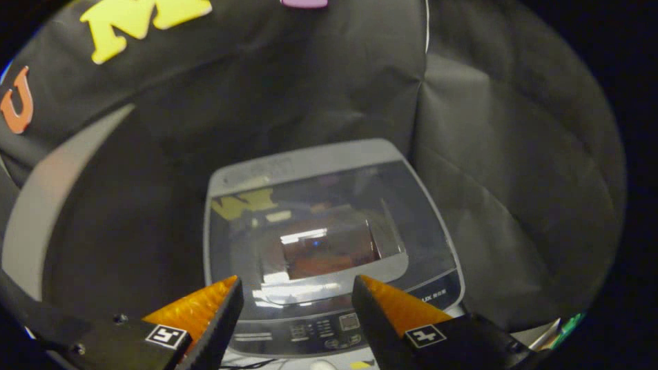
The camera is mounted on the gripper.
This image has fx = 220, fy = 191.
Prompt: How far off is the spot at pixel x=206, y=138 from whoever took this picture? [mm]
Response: Approximately 575 millimeters.

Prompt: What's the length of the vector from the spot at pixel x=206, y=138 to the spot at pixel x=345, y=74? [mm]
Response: Approximately 456 millimeters.

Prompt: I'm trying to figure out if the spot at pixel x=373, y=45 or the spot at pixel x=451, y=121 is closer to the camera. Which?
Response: The spot at pixel x=373, y=45.

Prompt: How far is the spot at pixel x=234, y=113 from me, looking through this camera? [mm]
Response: Approximately 547 millimeters.

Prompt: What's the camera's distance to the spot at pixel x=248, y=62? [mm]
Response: Approximately 440 millimeters.

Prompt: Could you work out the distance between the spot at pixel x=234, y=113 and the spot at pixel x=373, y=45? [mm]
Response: Approximately 445 millimeters.

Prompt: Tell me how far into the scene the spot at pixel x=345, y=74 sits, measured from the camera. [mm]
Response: Approximately 550 millimeters.

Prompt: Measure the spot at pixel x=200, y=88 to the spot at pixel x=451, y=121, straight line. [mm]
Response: Approximately 695 millimeters.

